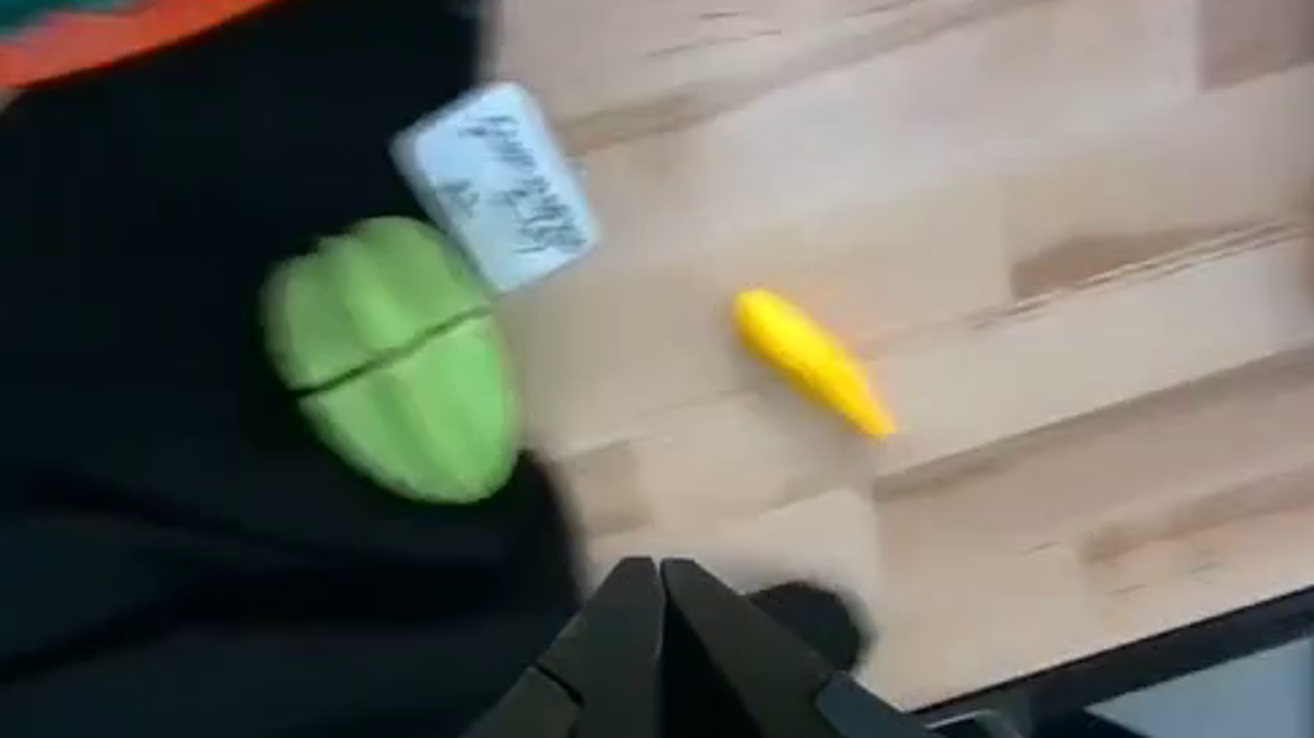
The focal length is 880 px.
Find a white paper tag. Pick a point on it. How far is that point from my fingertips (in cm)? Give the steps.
Where the fingertips would meet: at (673, 605), depth: about 11.0 cm
White paper tag: at (483, 162), depth: about 23.8 cm
Forward = object depth - fingertip depth = 23.8 - 11.0 = 12.8 cm
Right of the fingertips: about -4.0 cm
Down from the fingertips: about -9.8 cm
Total distance = sqrt(forward^2 + right^2 + down^2) = sqrt(12.8^2 + (-4.0)^2 + (-9.8)^2) = 16.6 cm
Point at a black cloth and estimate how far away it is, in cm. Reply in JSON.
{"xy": [76, 583], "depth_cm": 24.3}
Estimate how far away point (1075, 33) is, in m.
0.249
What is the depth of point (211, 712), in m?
0.255
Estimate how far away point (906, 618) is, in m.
0.308
